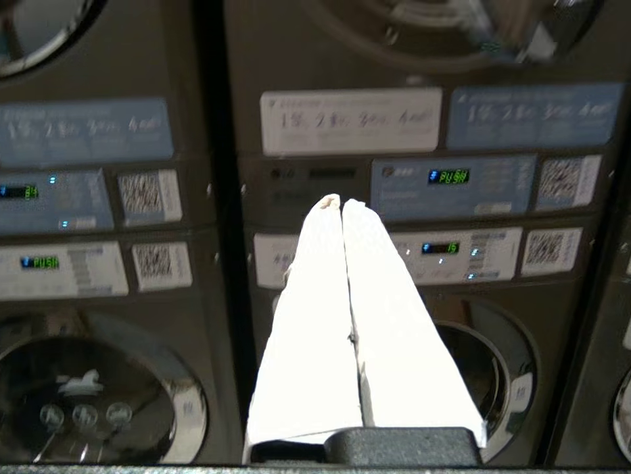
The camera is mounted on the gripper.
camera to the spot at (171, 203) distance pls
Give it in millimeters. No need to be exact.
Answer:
745 mm
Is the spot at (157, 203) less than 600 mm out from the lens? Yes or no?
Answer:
No
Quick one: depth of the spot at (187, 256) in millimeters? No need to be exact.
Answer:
791 mm
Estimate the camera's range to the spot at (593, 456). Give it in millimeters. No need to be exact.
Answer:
1020 mm
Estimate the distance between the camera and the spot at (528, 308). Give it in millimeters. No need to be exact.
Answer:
865 mm
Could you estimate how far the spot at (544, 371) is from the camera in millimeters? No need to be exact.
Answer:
945 mm
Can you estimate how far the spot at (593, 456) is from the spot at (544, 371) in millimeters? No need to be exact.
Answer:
282 mm
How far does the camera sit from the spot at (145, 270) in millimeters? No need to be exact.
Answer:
789 mm
